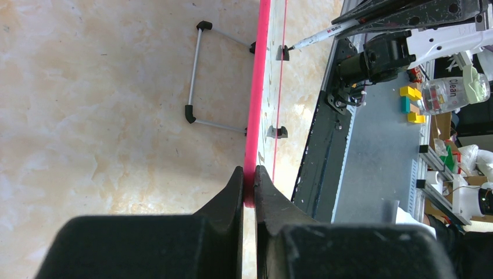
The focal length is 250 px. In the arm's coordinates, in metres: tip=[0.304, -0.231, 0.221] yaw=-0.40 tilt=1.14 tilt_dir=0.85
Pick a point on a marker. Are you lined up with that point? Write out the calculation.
Marker: at (339, 27)
Going straight down, the gripper lands at: (156, 177)
Offset right in the picture ≈ 0.134 m
Offset up in the picture ≈ 0.159 m
Picture right, in the arm's axes = (cos(yaw), sin(yaw)) = (cos(-0.40), sin(-0.40)) = (0.921, -0.389)
Picture up, in the arm's axes = (-sin(yaw), cos(yaw)) = (0.389, 0.921)
Move = offset right × picture right + offset up × picture up = 0.134 × (0.921, -0.389) + 0.159 × (0.389, 0.921) = (0.185, 0.094) m
Target = tip + move = (0.304, -0.231) + (0.185, 0.094) = (0.489, -0.137) m
Length of the move = √(0.185² + 0.094²) = 0.208 m
Lined up (within 0.02 m)? 0.208 ≥ 0.02, so no
